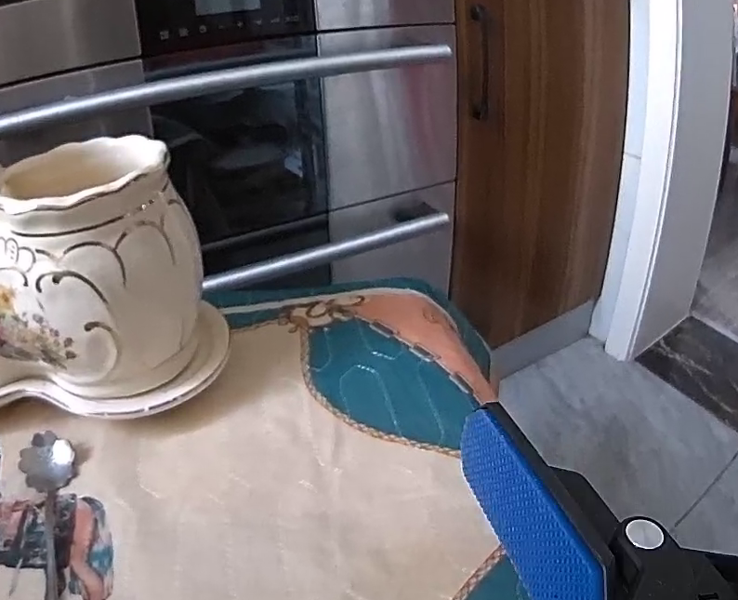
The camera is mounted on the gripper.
Operator: The flower-ended silver spoon near (49, 535) and the spot at (455, 480): distance, in centimetres?
Robot: 16.3 cm
Operator: Is the gap between the camera and the holder near (26, 255) smaller than 10 cm? True or false?
Robot: False
Operator: Camera-to-steel oven near (230, 126) range, in centimetres?
Robot: 56.0 cm
Operator: What's the depth of the flower-ended silver spoon near (49, 535) in this frame, in centimetres?
Robot: 18.7 cm
Operator: How far is the steel oven near (230, 126) from the holder near (26, 255), in centimetres?
Robot: 40.6 cm
